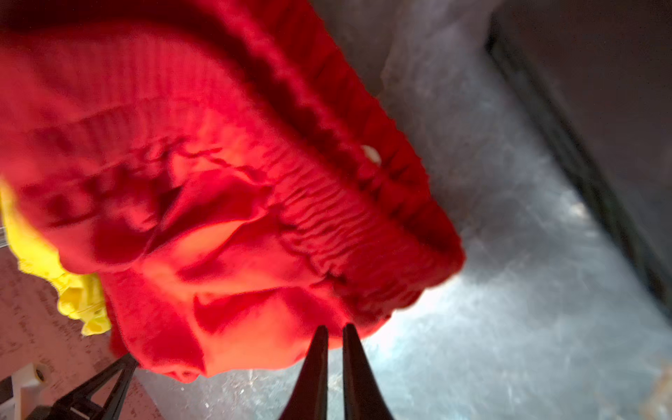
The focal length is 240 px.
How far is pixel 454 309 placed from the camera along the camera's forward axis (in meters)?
0.105

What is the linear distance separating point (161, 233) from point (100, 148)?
1.65 inches

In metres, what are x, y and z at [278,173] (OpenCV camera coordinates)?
(-0.020, -0.011, 0.090)

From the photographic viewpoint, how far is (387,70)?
87 millimetres

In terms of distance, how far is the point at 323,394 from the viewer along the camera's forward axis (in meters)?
0.072

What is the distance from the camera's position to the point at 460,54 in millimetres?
75

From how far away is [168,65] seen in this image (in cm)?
7.1

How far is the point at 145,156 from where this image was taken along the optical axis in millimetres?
92

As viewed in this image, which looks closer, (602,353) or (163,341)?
(602,353)

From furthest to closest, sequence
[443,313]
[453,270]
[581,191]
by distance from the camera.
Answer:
1. [443,313]
2. [453,270]
3. [581,191]

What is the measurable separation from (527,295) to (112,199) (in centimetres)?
17.0

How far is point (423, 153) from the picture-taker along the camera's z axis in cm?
9.1

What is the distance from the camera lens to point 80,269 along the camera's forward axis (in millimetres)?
114

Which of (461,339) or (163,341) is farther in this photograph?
(163,341)

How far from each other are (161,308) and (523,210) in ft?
0.627

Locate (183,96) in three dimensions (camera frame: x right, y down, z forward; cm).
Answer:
(-4.9, -3.3, 7.8)

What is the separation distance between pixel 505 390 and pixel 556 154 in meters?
0.100

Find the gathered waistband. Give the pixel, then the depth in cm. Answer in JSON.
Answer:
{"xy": [327, 218], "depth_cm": 9.2}
